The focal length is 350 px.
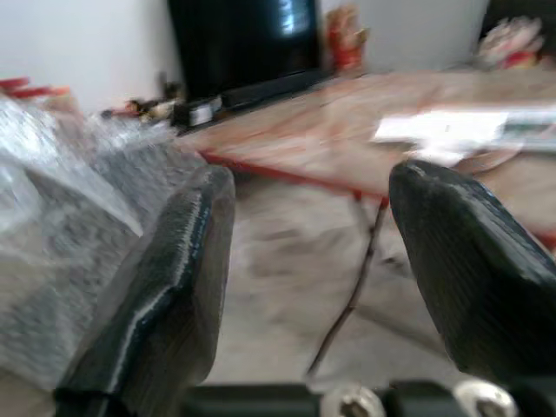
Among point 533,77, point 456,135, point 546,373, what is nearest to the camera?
point 546,373

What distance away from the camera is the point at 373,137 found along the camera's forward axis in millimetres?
512

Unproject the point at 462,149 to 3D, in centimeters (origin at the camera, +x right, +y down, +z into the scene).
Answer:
(21.3, -6.1, 40.3)

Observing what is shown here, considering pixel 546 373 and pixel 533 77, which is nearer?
pixel 546 373

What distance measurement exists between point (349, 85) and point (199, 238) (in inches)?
34.69

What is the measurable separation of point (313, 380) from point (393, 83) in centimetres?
75.7

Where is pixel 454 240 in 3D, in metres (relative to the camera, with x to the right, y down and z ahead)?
(0.034, 0.007, 0.066)

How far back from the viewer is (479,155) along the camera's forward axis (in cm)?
40.4

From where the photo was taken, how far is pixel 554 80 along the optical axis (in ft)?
2.48

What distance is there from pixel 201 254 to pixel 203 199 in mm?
13

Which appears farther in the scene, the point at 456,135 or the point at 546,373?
the point at 456,135

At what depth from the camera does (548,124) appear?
0.40m

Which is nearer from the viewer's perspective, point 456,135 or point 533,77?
point 456,135

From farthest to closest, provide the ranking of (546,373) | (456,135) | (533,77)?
(533,77) > (456,135) > (546,373)

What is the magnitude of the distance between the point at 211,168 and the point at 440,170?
2.10 inches

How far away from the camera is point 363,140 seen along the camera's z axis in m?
0.51

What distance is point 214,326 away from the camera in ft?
0.24

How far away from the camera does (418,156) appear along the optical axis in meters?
0.41

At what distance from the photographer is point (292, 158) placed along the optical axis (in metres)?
0.48

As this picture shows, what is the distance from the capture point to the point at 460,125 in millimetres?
442

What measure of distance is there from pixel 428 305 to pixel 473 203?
27 mm

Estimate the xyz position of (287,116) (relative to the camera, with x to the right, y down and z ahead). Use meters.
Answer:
(0.021, -0.179, 0.733)
